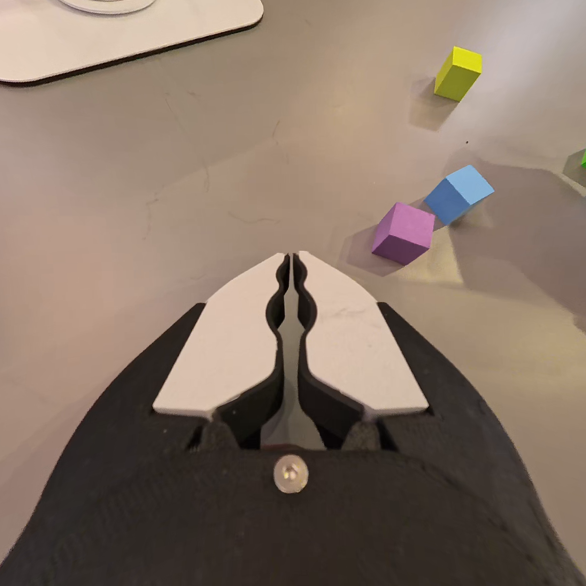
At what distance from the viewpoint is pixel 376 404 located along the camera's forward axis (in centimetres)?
6.5

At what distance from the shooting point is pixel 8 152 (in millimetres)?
170

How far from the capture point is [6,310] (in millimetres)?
144

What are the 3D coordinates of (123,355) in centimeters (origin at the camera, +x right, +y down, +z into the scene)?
(-8.7, 3.1, 14.5)

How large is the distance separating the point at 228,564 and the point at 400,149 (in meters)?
0.251

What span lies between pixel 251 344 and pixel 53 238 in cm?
15.4

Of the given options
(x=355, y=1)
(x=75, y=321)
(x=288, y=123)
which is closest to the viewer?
(x=75, y=321)

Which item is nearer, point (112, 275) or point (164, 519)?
point (164, 519)

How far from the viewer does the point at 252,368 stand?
0.073 m

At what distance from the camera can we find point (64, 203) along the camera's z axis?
16.5 cm

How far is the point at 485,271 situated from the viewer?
0.628ft

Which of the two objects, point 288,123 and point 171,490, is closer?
point 171,490

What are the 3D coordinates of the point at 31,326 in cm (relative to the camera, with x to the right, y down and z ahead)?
(-13.2, 1.7, 14.3)

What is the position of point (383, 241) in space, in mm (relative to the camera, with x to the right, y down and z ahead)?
(55, -32, 168)

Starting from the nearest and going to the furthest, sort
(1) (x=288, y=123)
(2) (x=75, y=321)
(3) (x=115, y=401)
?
(3) (x=115, y=401) < (2) (x=75, y=321) < (1) (x=288, y=123)

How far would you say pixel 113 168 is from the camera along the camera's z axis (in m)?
0.177

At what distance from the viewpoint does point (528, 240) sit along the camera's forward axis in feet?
0.672

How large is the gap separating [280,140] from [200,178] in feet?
0.219

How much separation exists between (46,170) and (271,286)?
0.176m

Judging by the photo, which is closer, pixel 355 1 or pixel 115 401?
pixel 115 401

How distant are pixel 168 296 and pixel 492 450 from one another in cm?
15.1

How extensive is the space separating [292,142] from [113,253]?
143 mm

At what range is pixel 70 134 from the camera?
18.0cm
